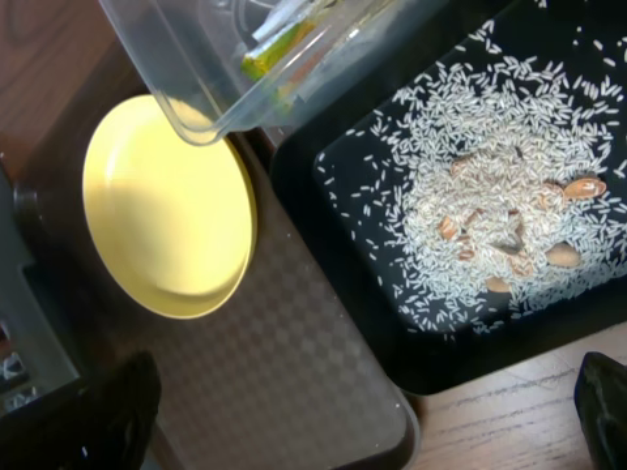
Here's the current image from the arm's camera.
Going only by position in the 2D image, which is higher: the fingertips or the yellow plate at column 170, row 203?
The yellow plate at column 170, row 203
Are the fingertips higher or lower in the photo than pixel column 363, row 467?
Higher
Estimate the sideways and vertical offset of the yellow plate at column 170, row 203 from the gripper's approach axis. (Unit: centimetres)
Left: 16.7 cm, down: 5.7 cm
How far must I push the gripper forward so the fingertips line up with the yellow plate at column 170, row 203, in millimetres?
269 mm
